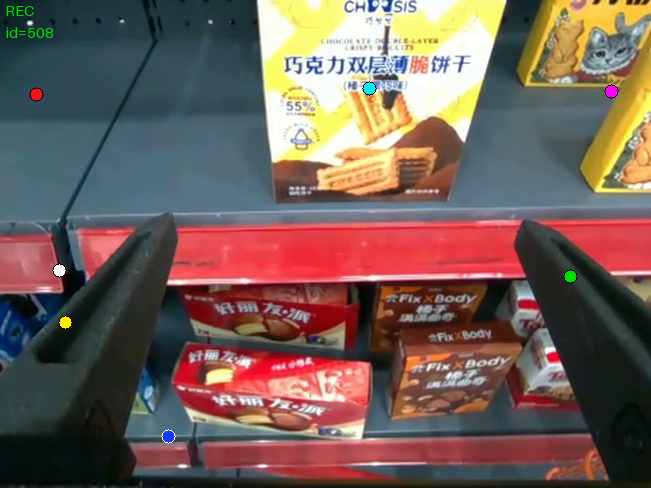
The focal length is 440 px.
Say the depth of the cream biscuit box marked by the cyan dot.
23.3 cm
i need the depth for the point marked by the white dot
29.2 cm
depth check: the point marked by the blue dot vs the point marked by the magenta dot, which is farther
the point marked by the blue dot
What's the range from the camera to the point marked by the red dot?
38.9 cm
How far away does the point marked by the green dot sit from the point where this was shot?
9.7 cm
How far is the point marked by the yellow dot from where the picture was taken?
8.1 cm
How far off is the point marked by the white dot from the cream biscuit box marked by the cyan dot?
23.1 cm
